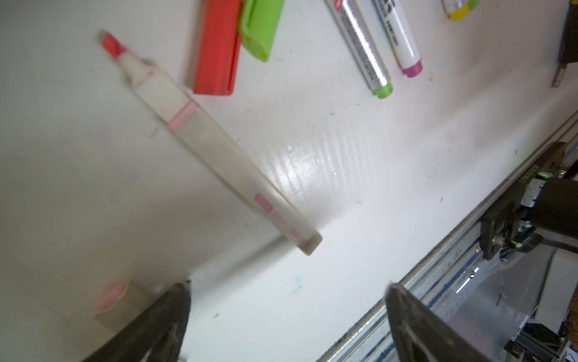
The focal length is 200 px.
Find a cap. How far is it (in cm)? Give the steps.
Pixel: (262, 11)
Opposite edges: (239, 22), (275, 31)
Span in pixels = √((275 - 239)² + (31 - 22)²) = 37 px
Actual span ≈ 1.4 cm
Depth = focal length · actual span / span in pixels = 200 · 1.4 / 37 = 7.6 cm
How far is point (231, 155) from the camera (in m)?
0.084
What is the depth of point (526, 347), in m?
0.498
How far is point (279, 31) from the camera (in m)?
0.087
